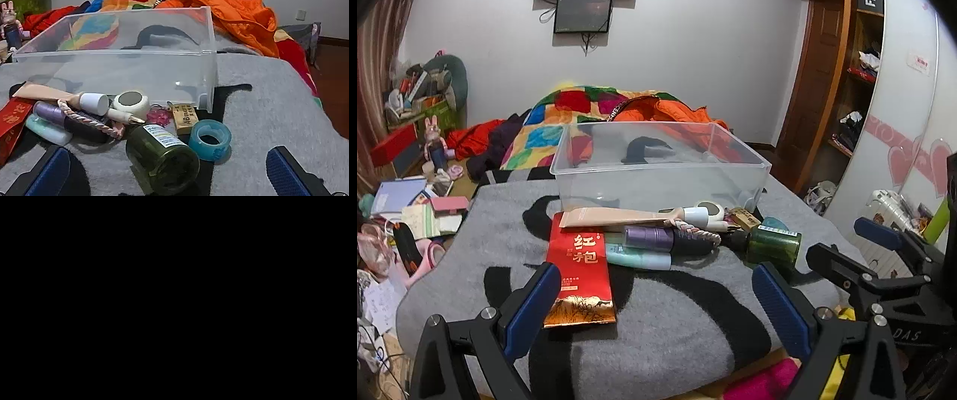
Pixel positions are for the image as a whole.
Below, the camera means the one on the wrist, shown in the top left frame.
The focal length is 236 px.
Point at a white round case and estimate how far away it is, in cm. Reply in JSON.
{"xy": [131, 103], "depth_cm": 25.2}
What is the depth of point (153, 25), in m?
0.379
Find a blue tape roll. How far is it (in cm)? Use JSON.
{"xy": [211, 137], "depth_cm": 23.2}
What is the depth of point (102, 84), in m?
0.270
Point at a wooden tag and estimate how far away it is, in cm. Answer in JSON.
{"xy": [184, 116], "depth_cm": 24.6}
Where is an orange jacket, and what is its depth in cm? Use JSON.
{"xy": [231, 13], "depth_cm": 56.9}
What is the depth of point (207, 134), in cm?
23.0
